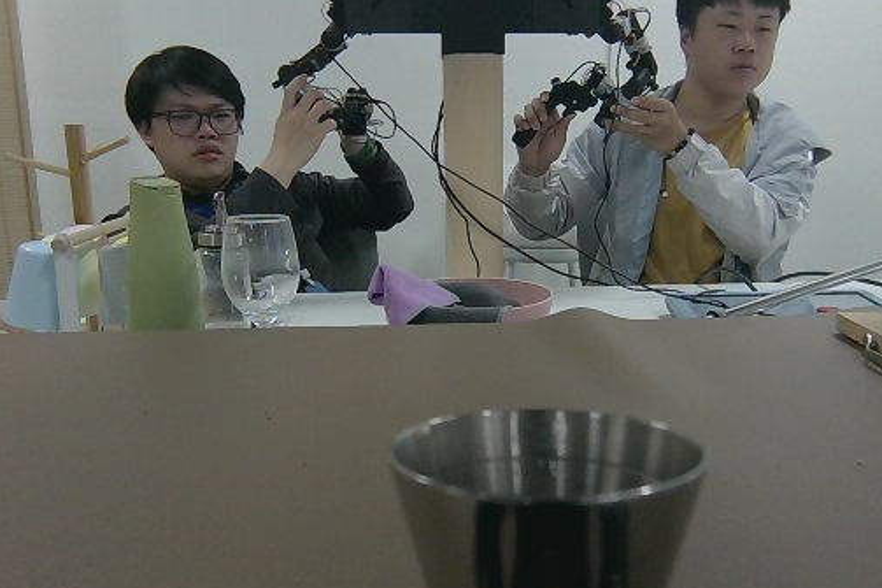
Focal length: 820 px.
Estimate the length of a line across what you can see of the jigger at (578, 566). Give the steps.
Actual span ≈ 5.0 cm
Edges: (421, 566), (674, 566)
Span in pixels = 674 − 421 = 253 px
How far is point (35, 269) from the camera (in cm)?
83.6
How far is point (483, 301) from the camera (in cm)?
90.0
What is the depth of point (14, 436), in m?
0.489
